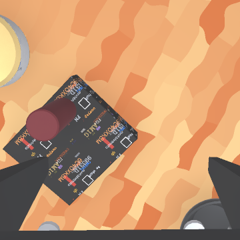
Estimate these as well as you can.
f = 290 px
more distant of the cylinder @ (50, 119) / the box @ (77, 142): box
Distance (the cylinder @ (50, 119), the box @ (77, 142)) (centimetres): 9
the spot at pixel (72, 139) z-depth (centimetres): 35
the spot at pixel (122, 201) depth (from camera) (centimetres): 40
3D dist the spot at pixel (159, 180) to the spot at pixel (62, 221) (centimetres): 14
the spot at pixel (162, 100) depth value (centimetres): 37
the spot at pixel (159, 61) depth (from camera) (centimetres): 36
the spot at pixel (159, 180) range from camera (centimetres): 39
